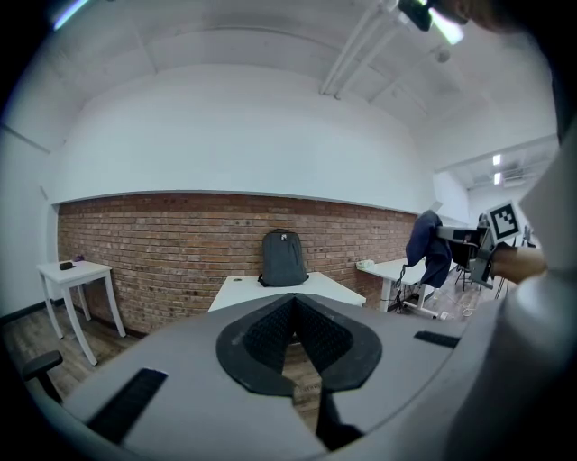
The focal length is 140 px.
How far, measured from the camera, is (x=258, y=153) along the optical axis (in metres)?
0.945

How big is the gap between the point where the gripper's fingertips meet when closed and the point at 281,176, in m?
0.996

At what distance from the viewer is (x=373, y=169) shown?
1.236 meters

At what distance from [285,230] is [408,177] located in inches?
71.38

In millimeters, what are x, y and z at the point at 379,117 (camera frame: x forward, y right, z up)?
(1306, 1195, 1496)

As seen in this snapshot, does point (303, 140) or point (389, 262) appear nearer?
point (303, 140)

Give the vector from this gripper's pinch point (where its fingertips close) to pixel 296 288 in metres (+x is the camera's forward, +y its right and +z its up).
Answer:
(0.710, 0.033, -0.328)

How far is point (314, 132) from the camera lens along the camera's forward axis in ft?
3.479

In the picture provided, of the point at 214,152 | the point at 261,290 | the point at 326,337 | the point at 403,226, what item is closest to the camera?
the point at 326,337

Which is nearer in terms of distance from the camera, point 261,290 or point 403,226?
point 261,290

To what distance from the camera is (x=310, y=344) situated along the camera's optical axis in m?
0.082

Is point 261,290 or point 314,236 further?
point 314,236

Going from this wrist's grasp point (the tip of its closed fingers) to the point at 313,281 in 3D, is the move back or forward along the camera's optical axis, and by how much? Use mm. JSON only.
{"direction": "forward", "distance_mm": 844}

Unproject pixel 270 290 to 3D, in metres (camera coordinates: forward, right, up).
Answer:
(0.786, -0.115, -0.379)

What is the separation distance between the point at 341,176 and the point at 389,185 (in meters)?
0.685

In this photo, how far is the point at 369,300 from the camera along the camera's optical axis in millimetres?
1365

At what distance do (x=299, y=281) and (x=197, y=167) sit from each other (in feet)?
3.569

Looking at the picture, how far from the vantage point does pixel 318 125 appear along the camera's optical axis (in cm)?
107.4

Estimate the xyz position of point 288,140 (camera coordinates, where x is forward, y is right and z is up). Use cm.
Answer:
(100.1, -1.3, 73.7)

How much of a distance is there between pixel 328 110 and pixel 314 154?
0.628m

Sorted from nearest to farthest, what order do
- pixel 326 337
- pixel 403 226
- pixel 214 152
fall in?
pixel 326 337 < pixel 214 152 < pixel 403 226

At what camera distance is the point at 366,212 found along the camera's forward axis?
1378 millimetres

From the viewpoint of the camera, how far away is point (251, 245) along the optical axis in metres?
1.065

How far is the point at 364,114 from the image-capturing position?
1237 millimetres

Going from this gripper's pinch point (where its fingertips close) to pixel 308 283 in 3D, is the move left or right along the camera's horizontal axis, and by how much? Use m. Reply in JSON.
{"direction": "right", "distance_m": 0.128}

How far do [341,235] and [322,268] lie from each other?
374 mm

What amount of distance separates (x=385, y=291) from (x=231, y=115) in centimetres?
204.2
